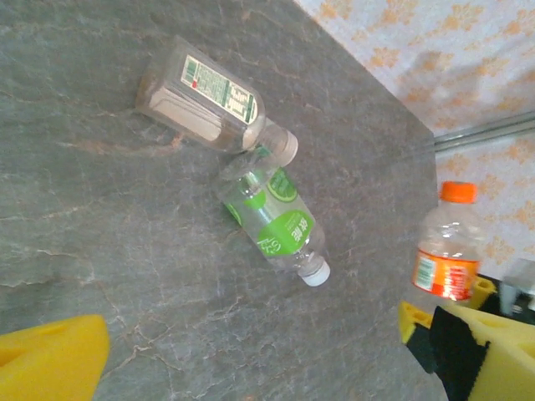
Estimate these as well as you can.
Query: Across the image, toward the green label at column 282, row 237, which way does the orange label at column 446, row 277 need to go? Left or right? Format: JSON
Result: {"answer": "left"}
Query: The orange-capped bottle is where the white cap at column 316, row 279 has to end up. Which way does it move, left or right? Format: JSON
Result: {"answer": "right"}
